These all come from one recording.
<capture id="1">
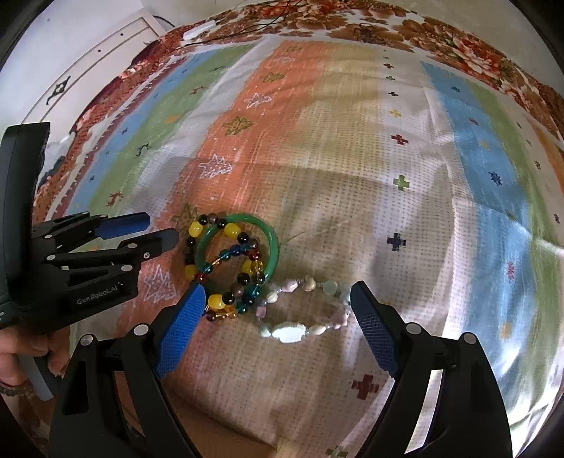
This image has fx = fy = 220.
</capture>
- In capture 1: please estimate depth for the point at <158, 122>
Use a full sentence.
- The point at <158, 122> sits 291mm from the camera.
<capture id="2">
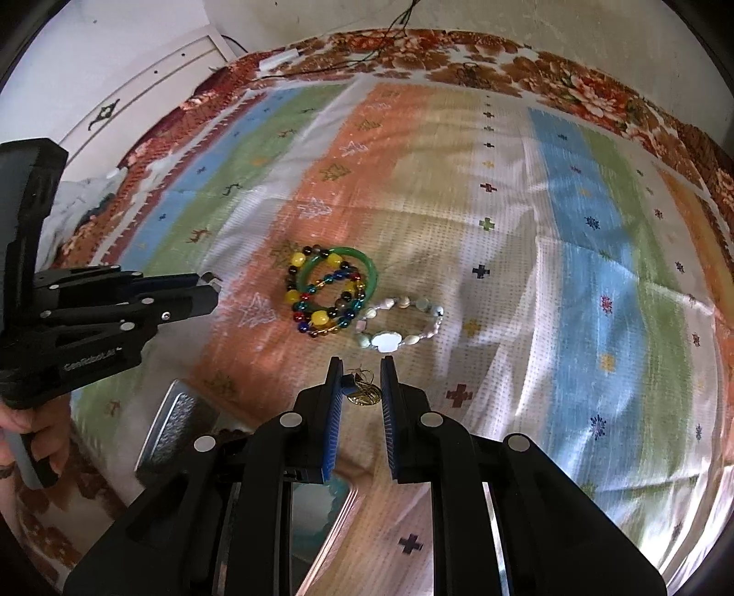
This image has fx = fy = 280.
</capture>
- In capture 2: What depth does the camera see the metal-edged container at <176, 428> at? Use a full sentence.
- Seen from the camera, the metal-edged container at <176, 428> lies at a depth of 159mm.
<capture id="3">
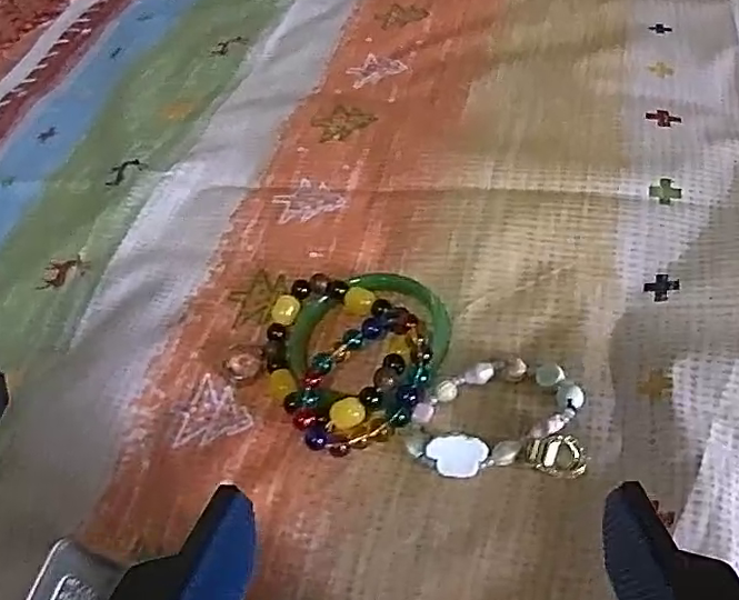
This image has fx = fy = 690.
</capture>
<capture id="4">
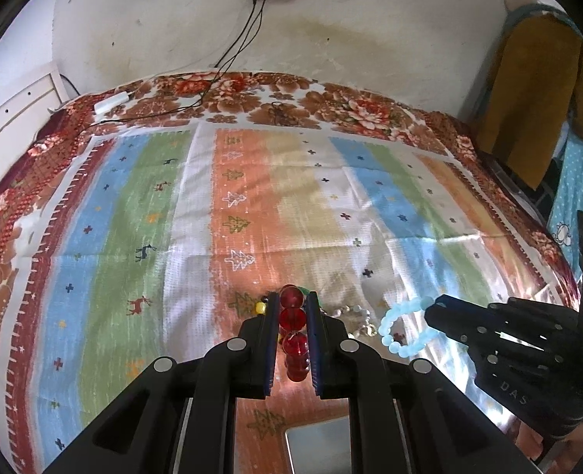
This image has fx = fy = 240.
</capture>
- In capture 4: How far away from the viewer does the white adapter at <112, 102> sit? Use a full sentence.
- The z-distance from the camera to the white adapter at <112, 102> is 583mm.
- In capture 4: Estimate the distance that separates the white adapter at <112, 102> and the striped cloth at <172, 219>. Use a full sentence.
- The vector from the white adapter at <112, 102> to the striped cloth at <172, 219> has a length of 700mm.
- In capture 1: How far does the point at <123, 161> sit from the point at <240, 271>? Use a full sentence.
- From the point at <240, 271> to the point at <123, 161> it is 277mm.
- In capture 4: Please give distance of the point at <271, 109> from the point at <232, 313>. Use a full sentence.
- Between the point at <271, 109> and the point at <232, 313>, the distance is 661mm.
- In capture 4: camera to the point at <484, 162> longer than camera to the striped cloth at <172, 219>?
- Yes.
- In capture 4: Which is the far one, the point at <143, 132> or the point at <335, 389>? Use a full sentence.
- From the camera's viewpoint, the farther of the point at <143, 132> and the point at <335, 389> is the point at <143, 132>.
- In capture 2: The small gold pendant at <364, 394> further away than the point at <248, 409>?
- No.
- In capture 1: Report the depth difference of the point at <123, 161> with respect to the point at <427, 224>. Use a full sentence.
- The additional distance from the camera to the point at <123, 161>, beyond the point at <427, 224>, is 110mm.
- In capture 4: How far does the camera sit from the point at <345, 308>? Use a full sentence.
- Looking through the camera, the point at <345, 308> is about 308mm away.
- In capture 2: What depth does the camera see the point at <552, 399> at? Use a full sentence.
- The range from the camera to the point at <552, 399> is 179mm.
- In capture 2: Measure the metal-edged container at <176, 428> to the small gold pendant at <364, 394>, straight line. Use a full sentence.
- The Euclidean distance from the metal-edged container at <176, 428> to the small gold pendant at <364, 394> measures 153mm.
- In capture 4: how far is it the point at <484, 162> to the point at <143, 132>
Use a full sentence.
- The segment joining the point at <484, 162> and the point at <143, 132> has a length of 1358mm.
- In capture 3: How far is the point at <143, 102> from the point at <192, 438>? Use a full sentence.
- From the point at <143, 102> to the point at <192, 438> it is 311mm.
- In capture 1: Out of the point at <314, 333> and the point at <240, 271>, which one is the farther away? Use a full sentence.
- Of the point at <314, 333> and the point at <240, 271>, the one sitting further away is the point at <240, 271>.
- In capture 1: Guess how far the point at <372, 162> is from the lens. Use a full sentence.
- The z-distance from the camera to the point at <372, 162> is 188mm.
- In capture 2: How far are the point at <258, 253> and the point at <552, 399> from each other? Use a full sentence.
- The distance from the point at <258, 253> to the point at <552, 399> is 314mm.
